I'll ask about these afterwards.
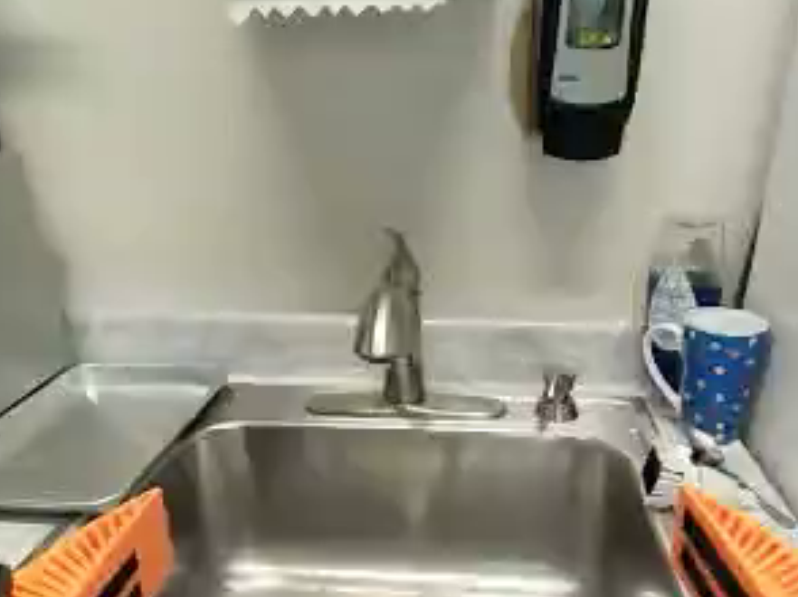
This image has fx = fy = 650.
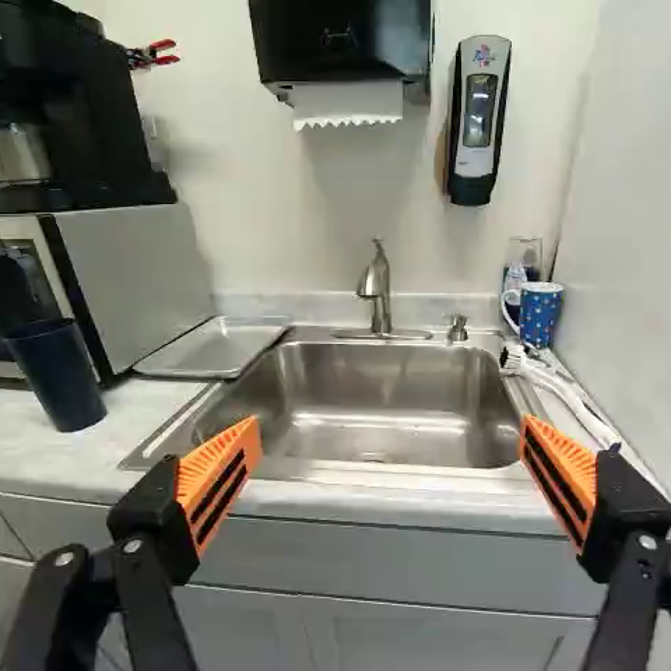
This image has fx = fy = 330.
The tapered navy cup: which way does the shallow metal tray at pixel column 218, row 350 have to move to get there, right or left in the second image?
Left

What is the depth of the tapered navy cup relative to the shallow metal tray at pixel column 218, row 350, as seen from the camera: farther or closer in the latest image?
Closer

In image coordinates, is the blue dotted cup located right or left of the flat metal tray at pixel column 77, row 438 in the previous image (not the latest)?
Right

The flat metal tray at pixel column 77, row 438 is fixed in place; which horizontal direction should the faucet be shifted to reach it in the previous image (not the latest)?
Left

